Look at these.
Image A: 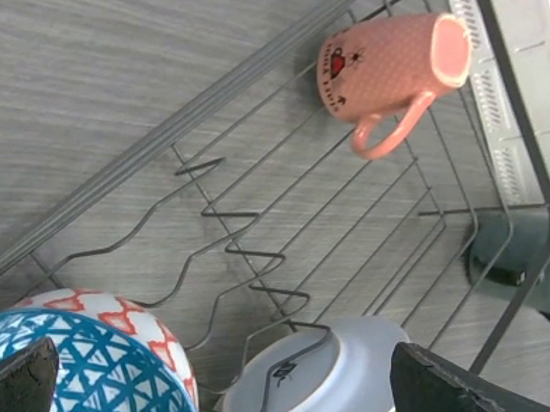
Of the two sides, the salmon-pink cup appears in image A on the right.
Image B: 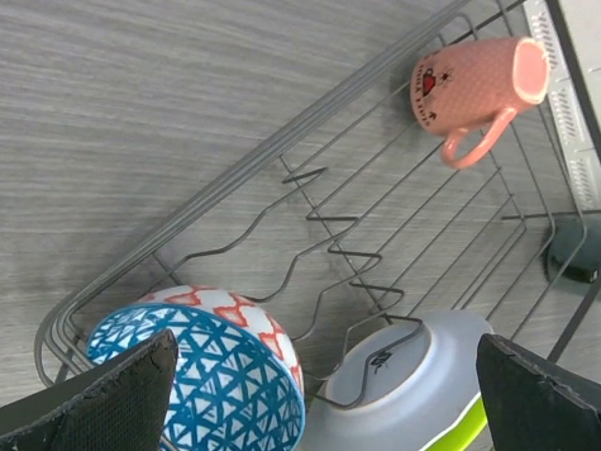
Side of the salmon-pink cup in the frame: right.
